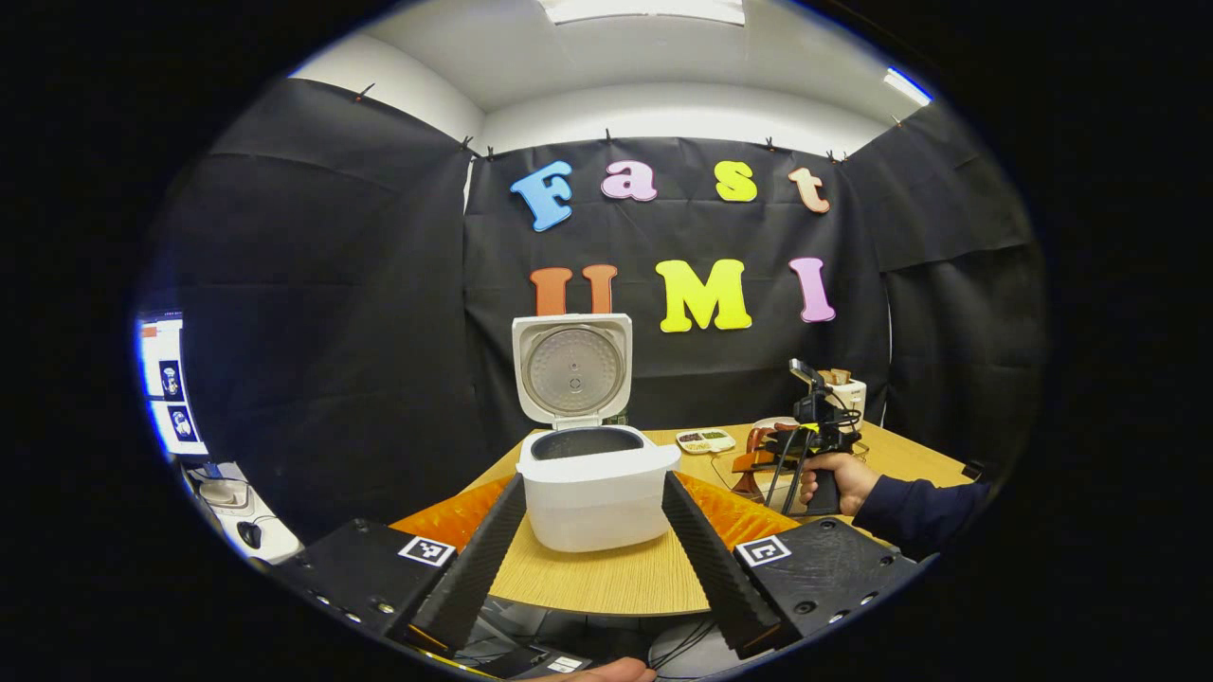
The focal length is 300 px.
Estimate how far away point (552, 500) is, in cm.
30.0
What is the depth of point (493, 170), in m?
1.004
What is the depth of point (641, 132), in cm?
105.0
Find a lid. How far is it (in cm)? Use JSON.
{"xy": [570, 347], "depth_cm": 54.8}
